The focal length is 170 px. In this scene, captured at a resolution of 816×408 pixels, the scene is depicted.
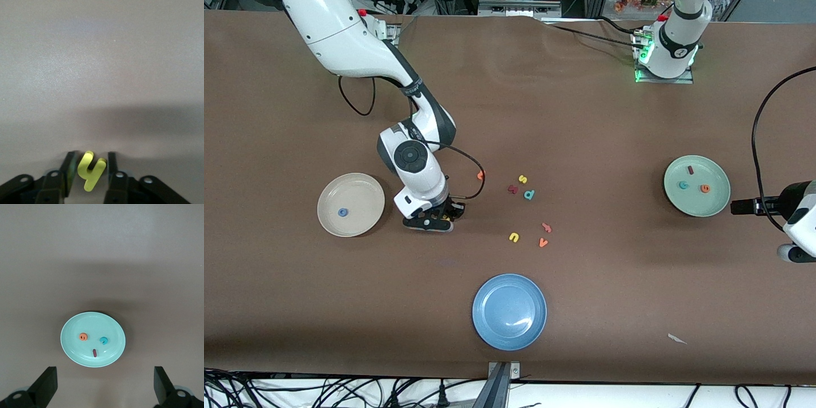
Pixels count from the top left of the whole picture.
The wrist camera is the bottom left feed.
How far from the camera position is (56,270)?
1.519 feet

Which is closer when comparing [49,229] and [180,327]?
[49,229]

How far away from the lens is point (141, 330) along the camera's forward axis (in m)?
0.506

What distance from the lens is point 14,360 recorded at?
0.588m

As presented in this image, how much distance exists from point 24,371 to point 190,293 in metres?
0.612

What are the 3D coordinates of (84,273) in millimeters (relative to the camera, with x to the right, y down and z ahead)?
(-46, -88, 459)

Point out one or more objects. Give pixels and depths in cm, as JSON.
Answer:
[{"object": "green plate", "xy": [72, 331], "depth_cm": 51.8}]

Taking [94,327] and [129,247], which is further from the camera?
[94,327]

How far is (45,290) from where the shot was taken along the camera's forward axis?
486 mm

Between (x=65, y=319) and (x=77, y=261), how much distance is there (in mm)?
179

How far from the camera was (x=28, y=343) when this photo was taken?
21.94 inches

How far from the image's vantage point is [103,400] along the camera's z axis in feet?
2.059

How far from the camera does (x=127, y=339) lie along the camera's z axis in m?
0.521

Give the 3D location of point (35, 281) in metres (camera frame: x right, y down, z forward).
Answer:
(-0.186, -0.067, 0.480)

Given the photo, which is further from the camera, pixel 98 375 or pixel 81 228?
pixel 98 375

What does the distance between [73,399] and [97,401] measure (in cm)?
9.3

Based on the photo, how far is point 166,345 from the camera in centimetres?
51.7

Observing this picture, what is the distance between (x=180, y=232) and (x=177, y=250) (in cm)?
4.2
